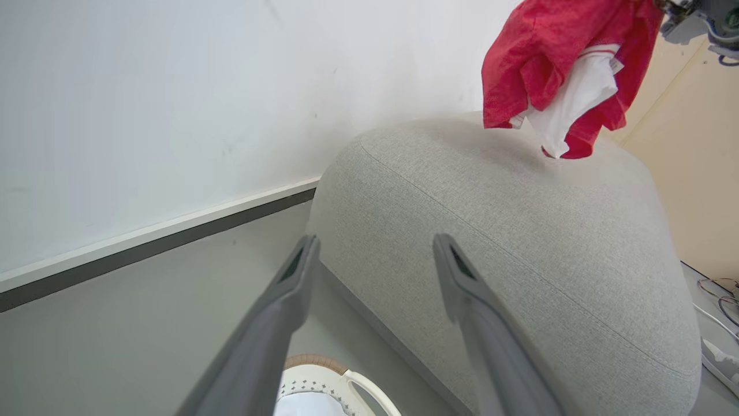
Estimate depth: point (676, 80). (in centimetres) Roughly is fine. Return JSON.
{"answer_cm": 99}
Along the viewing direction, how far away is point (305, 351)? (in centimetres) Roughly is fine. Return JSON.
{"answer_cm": 49}
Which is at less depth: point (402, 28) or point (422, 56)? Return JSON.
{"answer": "point (402, 28)"}
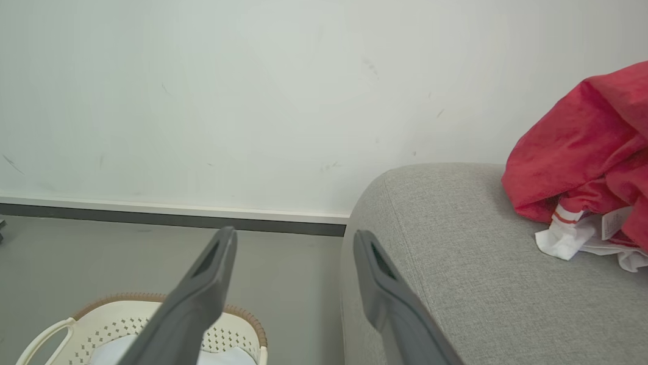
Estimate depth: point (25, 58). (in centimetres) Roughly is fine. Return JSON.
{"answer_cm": 59}
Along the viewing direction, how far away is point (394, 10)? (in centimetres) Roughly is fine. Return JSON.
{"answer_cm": 58}
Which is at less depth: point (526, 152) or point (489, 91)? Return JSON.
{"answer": "point (526, 152)"}
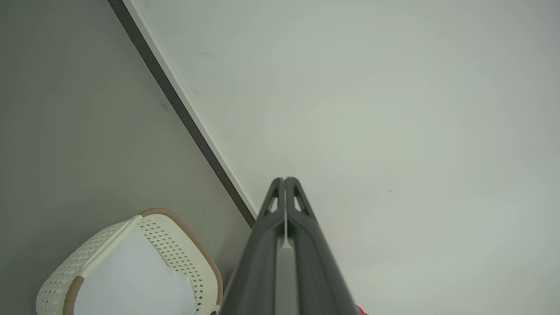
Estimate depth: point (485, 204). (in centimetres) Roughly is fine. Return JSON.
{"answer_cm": 72}
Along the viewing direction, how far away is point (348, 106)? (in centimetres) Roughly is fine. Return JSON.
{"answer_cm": 62}
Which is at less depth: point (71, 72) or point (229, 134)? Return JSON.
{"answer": "point (71, 72)"}
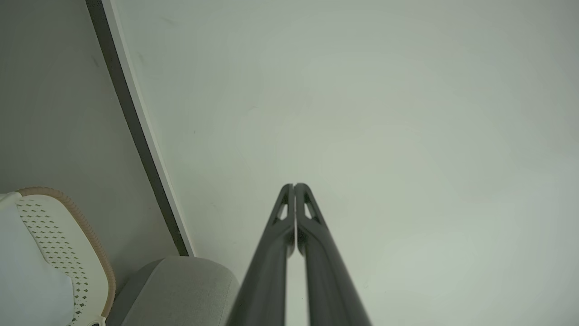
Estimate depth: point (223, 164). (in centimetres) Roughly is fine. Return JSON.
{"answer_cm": 72}
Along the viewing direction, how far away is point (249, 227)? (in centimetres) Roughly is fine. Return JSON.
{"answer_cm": 86}
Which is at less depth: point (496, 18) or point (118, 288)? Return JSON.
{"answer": "point (496, 18)"}
